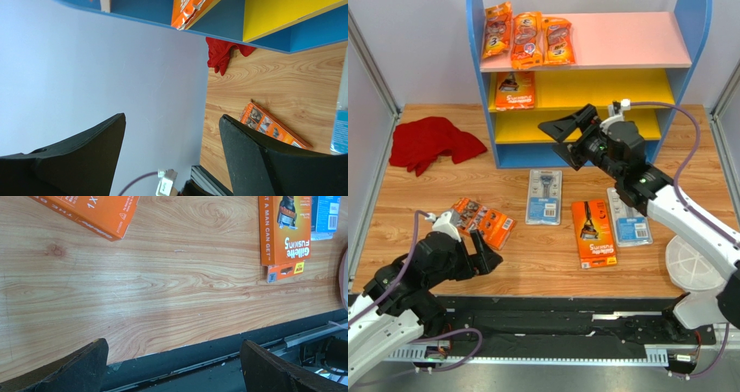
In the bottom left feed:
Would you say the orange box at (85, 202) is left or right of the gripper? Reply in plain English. The answer is left.
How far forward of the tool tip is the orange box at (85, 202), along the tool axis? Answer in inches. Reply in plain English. Estimated 4.4 inches.
